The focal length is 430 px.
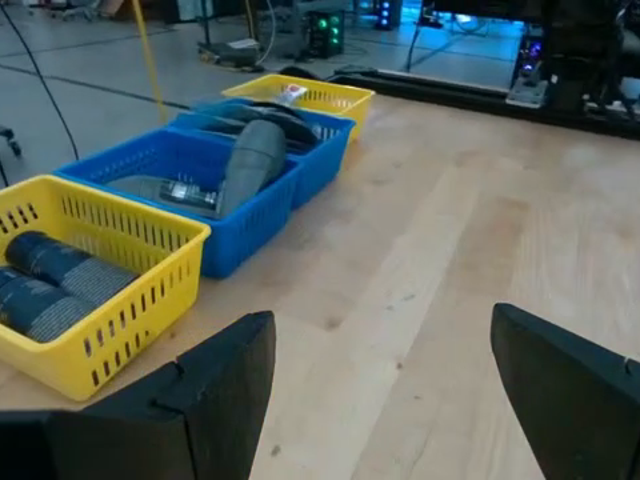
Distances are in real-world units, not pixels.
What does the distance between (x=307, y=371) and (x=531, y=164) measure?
1.307 feet

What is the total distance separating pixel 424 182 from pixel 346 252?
0.529 feet

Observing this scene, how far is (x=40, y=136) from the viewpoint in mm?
2790

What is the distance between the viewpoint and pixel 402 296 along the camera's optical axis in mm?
298

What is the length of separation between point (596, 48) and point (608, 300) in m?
0.438

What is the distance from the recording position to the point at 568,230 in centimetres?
37.8

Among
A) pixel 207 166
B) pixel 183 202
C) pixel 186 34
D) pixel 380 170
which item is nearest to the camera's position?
pixel 183 202

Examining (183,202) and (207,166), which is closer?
(183,202)

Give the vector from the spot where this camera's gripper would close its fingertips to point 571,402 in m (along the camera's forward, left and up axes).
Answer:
(-0.037, -0.028, -0.008)

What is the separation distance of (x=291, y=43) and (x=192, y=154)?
203.59 inches

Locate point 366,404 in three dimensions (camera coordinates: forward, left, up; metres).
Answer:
(0.225, -0.024, -0.087)

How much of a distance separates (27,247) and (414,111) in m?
0.534

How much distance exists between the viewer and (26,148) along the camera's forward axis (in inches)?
103.22

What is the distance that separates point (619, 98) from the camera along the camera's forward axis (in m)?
0.596

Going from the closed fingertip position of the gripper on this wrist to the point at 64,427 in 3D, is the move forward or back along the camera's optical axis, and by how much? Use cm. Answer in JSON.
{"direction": "back", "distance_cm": 7.0}

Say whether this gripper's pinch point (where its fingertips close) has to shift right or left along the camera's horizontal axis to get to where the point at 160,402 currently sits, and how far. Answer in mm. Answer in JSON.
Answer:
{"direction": "left", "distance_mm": 38}

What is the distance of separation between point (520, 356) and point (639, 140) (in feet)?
2.152

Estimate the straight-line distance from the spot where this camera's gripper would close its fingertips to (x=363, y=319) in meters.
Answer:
0.173

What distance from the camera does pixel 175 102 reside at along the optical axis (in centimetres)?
351.5

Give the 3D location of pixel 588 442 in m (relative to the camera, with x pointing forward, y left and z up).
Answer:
(0.068, -0.044, -0.033)

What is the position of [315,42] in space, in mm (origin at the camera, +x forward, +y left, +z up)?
(5108, 50, 2335)

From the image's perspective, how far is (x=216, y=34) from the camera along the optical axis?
5.194m

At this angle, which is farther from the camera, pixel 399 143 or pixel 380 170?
pixel 399 143

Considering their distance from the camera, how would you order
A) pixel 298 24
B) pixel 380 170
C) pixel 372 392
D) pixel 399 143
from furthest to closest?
pixel 298 24
pixel 399 143
pixel 380 170
pixel 372 392

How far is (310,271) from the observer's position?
32.0cm

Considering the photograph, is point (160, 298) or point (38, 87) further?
point (38, 87)

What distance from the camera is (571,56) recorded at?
58.8cm
